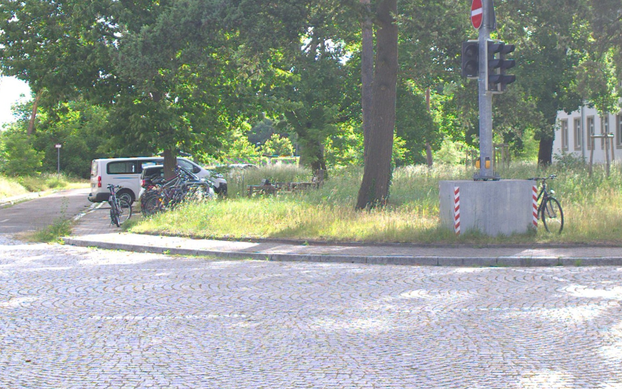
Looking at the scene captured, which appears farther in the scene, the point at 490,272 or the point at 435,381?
the point at 490,272

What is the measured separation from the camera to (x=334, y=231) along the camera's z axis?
25.5 metres

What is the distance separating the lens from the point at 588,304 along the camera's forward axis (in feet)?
47.7

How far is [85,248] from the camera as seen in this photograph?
26.5 m

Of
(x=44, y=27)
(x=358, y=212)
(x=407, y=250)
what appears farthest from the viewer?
(x=44, y=27)

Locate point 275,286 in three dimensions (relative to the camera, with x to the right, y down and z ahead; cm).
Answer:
(-42, 110, 1682)

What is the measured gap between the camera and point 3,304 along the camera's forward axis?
49.6ft

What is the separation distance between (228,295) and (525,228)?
9059 mm

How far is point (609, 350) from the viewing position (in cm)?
1130

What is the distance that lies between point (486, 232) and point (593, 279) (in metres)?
6.12

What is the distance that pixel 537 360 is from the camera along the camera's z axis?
1078cm

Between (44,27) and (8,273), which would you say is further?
(44,27)

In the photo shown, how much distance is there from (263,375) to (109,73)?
34.7 metres

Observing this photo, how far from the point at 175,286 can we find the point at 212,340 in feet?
16.0

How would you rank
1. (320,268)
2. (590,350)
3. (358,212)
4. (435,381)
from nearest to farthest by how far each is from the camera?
(435,381) < (590,350) < (320,268) < (358,212)

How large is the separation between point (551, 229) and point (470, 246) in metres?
2.40

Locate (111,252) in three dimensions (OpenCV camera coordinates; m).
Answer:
(-3.58, 1.03, 25.00)

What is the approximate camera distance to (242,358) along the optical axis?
10916 mm

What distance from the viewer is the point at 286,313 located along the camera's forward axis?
45.9 ft

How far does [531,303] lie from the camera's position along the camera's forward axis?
1469cm

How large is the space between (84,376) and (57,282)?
7.91m

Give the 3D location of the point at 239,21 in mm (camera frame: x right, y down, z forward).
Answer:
(-1348, -3241, 26284)

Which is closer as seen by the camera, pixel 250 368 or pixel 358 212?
pixel 250 368
